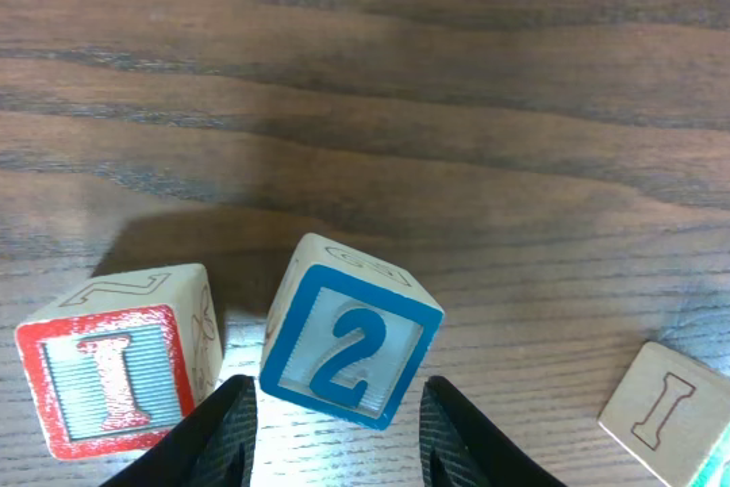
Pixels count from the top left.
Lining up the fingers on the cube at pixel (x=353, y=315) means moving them 0.5 cm to the right and 2.2 cm up.
